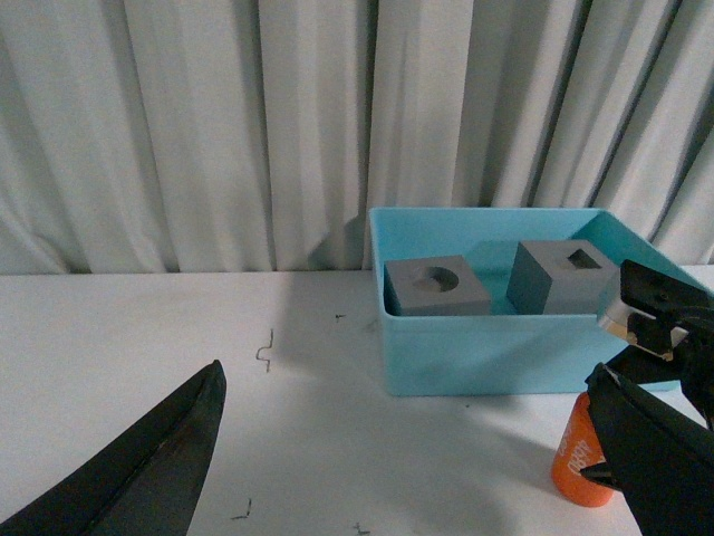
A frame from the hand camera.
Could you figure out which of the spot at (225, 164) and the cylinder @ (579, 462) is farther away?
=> From the camera's viewpoint, the farther of the spot at (225, 164) and the cylinder @ (579, 462) is the spot at (225, 164).
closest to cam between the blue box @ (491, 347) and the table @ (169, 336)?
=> From the camera's viewpoint, the closer of the blue box @ (491, 347) and the table @ (169, 336) is the blue box.
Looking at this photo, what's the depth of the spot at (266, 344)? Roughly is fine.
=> The spot at (266, 344) sits 50 cm from the camera.
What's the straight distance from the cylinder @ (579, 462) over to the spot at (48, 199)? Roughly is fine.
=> The distance from the cylinder @ (579, 462) to the spot at (48, 199) is 65 cm.
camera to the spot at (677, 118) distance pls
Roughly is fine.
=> The distance from the camera to the spot at (677, 118) is 53 cm.
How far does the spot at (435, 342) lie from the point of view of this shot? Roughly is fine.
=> The camera sees the spot at (435, 342) at a depth of 39 cm.
